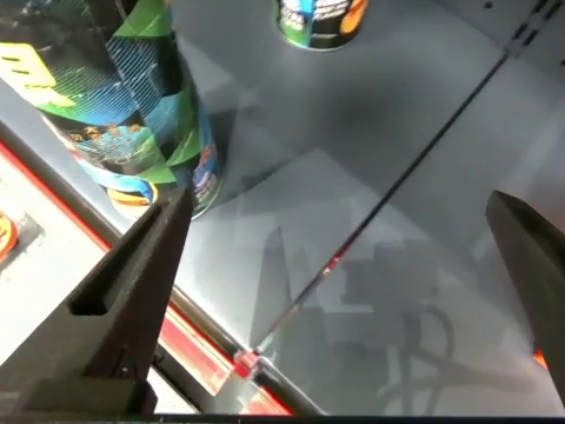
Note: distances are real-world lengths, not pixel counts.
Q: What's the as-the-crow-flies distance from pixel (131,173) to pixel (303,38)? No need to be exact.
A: approx. 17 centimetres
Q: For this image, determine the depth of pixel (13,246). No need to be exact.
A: approx. 106 centimetres
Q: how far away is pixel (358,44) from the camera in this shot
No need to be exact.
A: approx. 28 centimetres
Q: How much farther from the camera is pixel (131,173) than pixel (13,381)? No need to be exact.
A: approx. 9 centimetres
